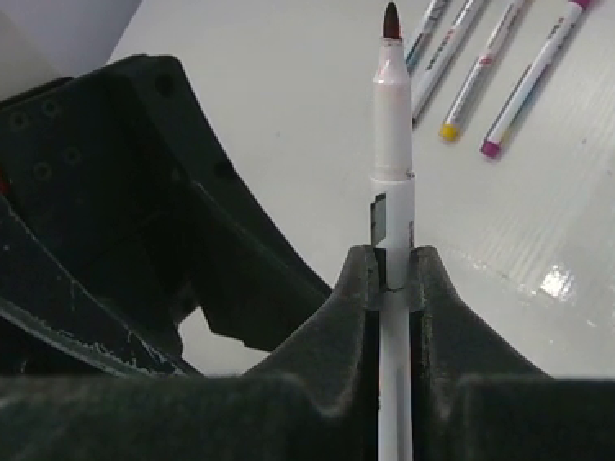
farther from camera: pixel x=13, y=187 than pixel x=257, y=339?
(A) Yes
(B) No
B
i need the depth for pixel x=537, y=182
(A) 58.1 centimeters
(B) 33.6 centimeters
B
What's the range from the camera to pixel x=287, y=54?
(A) 31.3 centimeters
(B) 19.4 centimeters
(C) 50.6 centimeters
(D) 81.8 centimeters
C
Can you tell if pixel x=417, y=41 is closer to the camera than pixel x=143, y=172?
(A) No
(B) Yes
A
In this picture, how far from the camera is pixel x=156, y=278?
(A) 71.6 centimeters
(B) 130.2 centimeters
(C) 39.4 centimeters
(D) 21.7 centimeters
D
Please determine how far apart pixel x=417, y=41 and pixel x=257, y=339 are.
(A) 12.4 centimeters
(B) 5.8 centimeters
(C) 2.7 centimeters
(D) 26.4 centimeters
D
